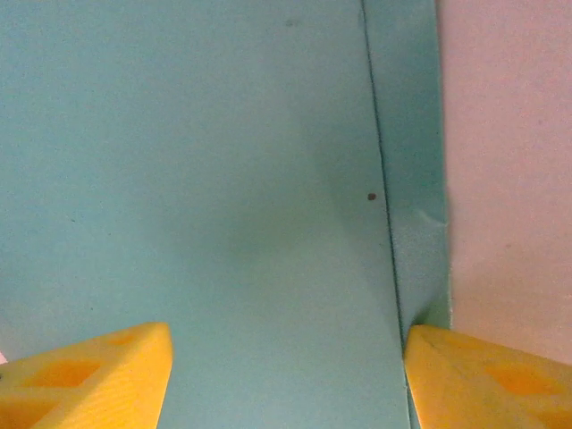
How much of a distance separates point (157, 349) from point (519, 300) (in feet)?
0.27

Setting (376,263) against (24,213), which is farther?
(24,213)

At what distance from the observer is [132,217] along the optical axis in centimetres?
11.0

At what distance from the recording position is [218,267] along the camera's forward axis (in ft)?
0.35

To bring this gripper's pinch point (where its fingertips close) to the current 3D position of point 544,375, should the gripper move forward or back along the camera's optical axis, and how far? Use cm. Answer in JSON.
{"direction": "back", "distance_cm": 2.8}

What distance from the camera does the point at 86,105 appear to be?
99 millimetres

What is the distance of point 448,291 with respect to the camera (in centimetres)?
7.9

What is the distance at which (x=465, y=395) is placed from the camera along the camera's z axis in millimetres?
65

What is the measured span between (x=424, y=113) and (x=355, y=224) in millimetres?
29

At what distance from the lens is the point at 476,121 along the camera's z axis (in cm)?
6.2

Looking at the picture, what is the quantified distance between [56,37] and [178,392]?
0.419 ft

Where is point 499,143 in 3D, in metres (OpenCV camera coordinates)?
(0.038, -0.013, 0.062)

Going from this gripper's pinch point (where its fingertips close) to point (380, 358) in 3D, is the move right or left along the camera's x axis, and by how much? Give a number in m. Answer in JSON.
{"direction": "right", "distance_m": 0.025}

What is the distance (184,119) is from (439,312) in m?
0.08

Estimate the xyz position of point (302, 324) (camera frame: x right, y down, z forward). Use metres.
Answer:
(0.005, 0.032, 0.102)

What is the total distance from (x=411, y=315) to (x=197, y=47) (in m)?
0.08

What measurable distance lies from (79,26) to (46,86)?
0.92 inches

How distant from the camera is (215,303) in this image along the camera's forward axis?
0.11m

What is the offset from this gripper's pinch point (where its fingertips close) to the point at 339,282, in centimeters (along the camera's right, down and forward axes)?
(1.3, -1.6, -0.3)

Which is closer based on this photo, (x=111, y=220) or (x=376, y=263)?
(x=376, y=263)

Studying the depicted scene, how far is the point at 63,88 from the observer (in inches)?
3.96

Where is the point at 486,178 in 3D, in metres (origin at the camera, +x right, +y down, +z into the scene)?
(0.038, -0.007, 0.065)

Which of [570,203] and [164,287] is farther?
[164,287]

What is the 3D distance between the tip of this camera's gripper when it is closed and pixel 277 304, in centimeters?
1.2

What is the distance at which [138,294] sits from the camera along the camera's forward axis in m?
0.12

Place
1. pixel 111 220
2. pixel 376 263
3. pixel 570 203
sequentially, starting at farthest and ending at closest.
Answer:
1. pixel 111 220
2. pixel 376 263
3. pixel 570 203

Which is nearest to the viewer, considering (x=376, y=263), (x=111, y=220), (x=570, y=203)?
(x=570, y=203)
